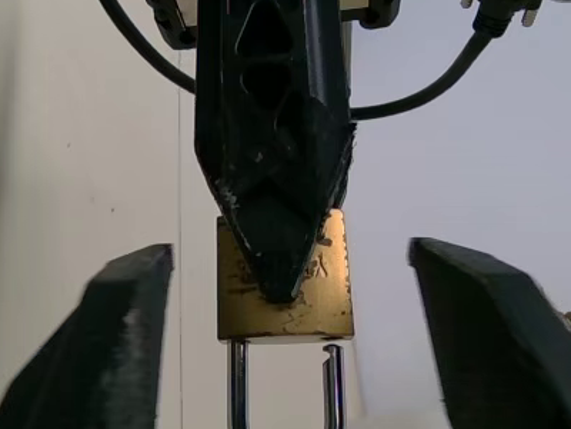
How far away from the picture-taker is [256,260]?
3.81 inches

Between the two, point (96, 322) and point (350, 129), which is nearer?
point (96, 322)

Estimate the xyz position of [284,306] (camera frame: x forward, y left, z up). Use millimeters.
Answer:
(100, 0, -16)

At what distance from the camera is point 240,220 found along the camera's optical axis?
9.7cm

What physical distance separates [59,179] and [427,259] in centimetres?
17.3

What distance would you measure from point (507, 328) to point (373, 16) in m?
0.10

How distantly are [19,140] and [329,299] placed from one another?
0.516 feet

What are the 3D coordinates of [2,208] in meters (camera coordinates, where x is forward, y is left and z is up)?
(0.188, 0.099, 0.002)

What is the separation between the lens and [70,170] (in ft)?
0.76

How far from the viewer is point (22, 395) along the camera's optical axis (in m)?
0.06

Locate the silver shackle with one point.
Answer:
[283, 416]

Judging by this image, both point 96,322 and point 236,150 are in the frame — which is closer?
point 96,322

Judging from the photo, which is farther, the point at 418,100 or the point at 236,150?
the point at 418,100

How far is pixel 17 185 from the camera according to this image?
198mm

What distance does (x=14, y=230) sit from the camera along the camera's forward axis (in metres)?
0.19

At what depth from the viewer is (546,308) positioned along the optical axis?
0.08 meters

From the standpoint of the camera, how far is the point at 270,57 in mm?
99
